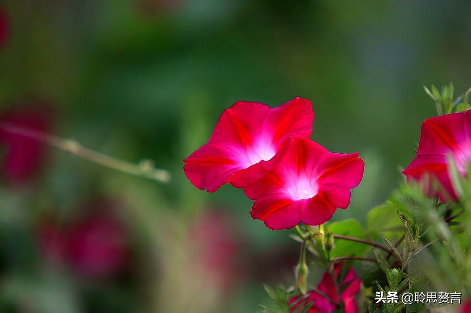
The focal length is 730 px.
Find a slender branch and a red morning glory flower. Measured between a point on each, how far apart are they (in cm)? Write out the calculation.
Slender branch: pixel (362, 242), depth ≈ 34.2 cm
Red morning glory flower: pixel (247, 142), depth ≈ 35.9 cm
Gap across the image ≈ 7.1 cm
Depth gap = 35.9 - 34.2 = 1.7 cm
Total distance = √(gap across the image² + depth gap²) = √(7.1² + 1.7²) = 7.3 cm
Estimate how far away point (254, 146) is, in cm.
36.2
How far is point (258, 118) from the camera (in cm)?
36.6
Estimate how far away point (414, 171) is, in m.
0.298
